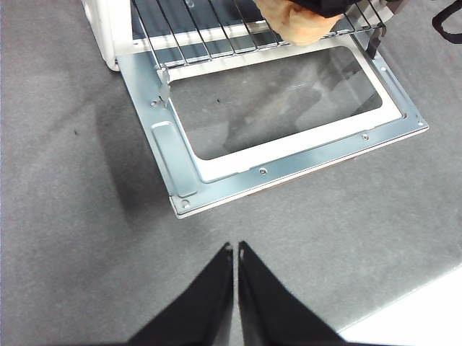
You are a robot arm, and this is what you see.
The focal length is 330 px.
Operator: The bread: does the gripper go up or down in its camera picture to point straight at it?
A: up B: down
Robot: A
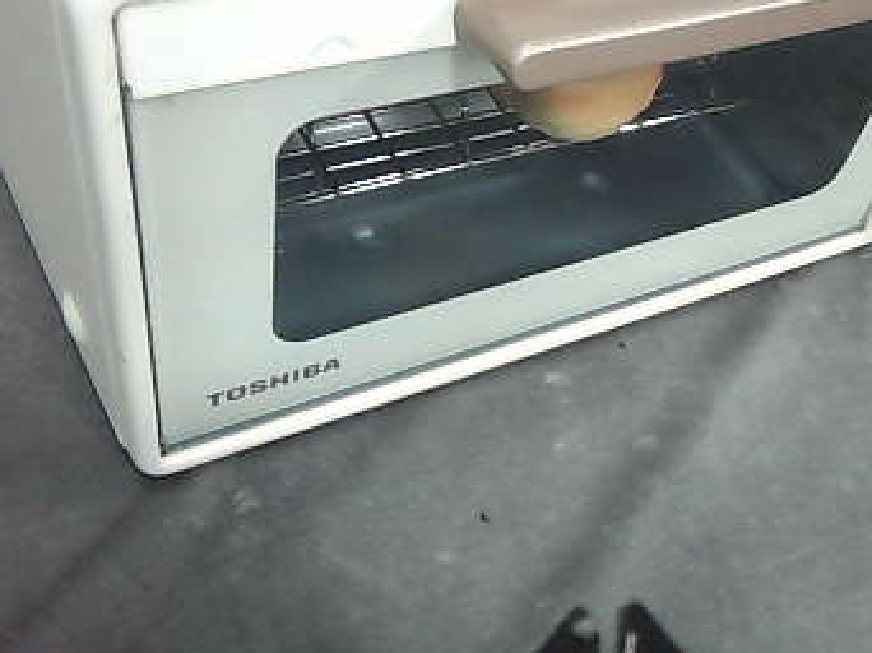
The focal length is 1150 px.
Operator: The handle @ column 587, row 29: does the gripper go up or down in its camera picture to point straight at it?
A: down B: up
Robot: B
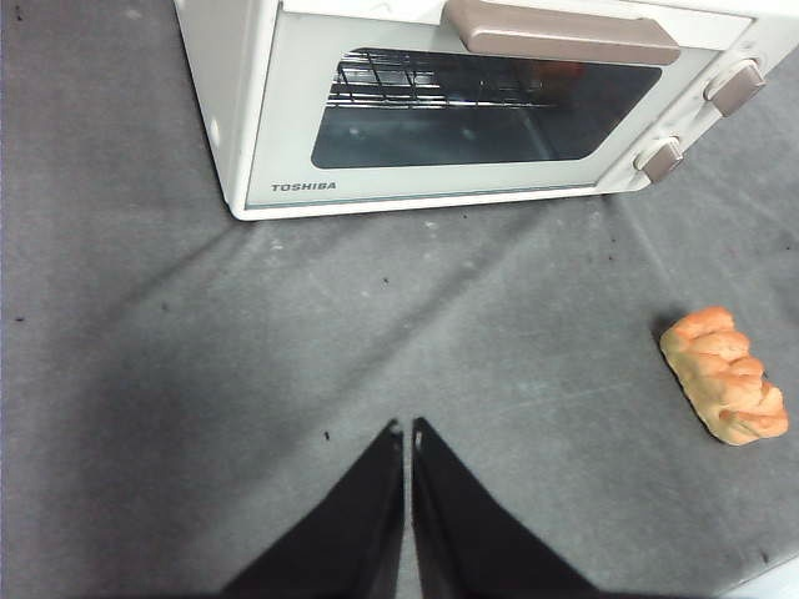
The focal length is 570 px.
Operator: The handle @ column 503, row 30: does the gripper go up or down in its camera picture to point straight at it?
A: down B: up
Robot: B
